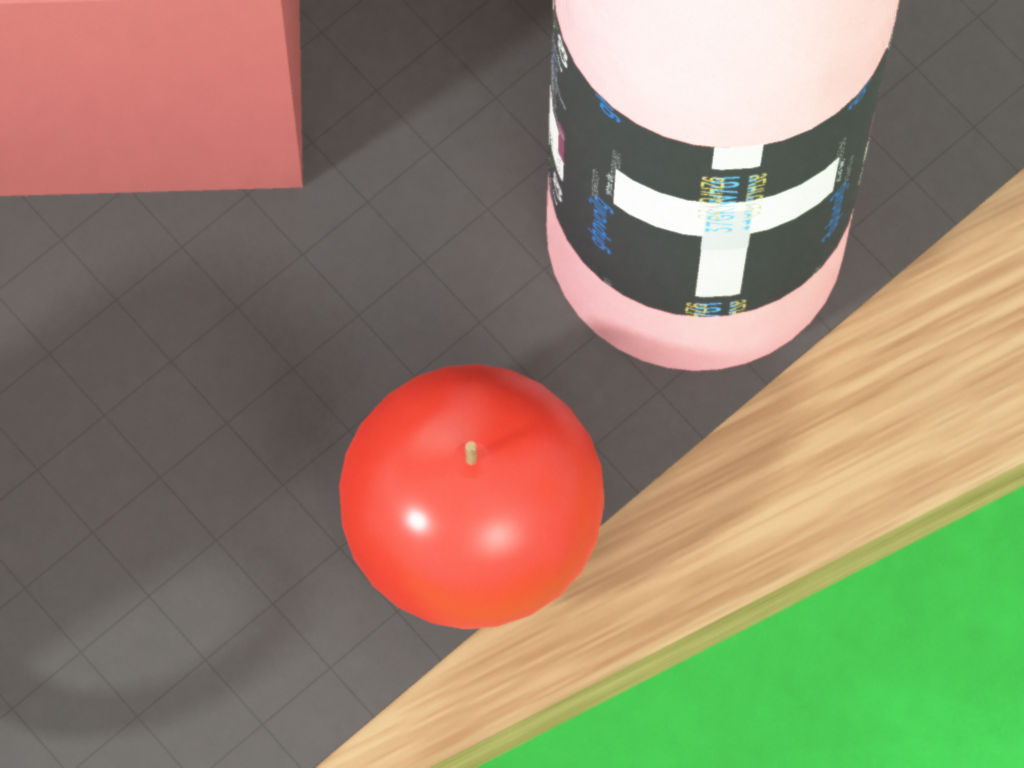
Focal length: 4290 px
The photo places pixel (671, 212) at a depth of 97.9cm.
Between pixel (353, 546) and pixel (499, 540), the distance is 4.0cm.
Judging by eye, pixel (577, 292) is 107.0cm from the camera.
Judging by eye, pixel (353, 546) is 102.8cm from the camera.
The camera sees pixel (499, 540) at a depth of 100.8cm.
